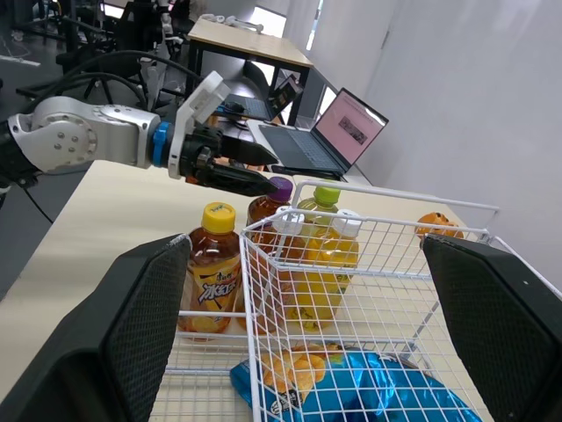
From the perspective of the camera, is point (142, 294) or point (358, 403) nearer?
point (142, 294)

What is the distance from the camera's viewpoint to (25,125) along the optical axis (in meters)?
0.33

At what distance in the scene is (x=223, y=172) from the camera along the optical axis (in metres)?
0.37

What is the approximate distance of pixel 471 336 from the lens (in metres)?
0.08

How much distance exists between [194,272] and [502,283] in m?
0.29

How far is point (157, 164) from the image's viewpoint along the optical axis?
0.38 metres

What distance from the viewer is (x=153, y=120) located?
1.181ft

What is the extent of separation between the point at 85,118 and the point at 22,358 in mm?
243

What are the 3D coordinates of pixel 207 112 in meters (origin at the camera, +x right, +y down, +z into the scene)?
(-0.079, -0.106, 0.360)

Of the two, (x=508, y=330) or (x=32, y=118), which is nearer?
(x=508, y=330)

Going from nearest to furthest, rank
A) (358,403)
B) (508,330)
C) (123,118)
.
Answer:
1. (508,330)
2. (358,403)
3. (123,118)

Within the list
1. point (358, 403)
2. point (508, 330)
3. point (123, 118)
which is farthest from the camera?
point (123, 118)

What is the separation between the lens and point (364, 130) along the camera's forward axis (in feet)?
3.70

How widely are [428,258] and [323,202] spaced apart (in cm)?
28.7

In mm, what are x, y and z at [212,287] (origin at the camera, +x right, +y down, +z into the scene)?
(-69, 74, 340)

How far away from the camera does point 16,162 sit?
322 millimetres

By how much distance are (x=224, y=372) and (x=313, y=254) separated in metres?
0.16

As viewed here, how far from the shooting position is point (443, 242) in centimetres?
9.5

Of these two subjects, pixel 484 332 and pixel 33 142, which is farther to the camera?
pixel 33 142

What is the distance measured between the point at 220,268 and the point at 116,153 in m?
0.16

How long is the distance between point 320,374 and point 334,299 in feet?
0.44

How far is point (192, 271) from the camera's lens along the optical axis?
327 mm

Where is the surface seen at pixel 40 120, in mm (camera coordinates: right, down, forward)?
(-224, -86, 315)
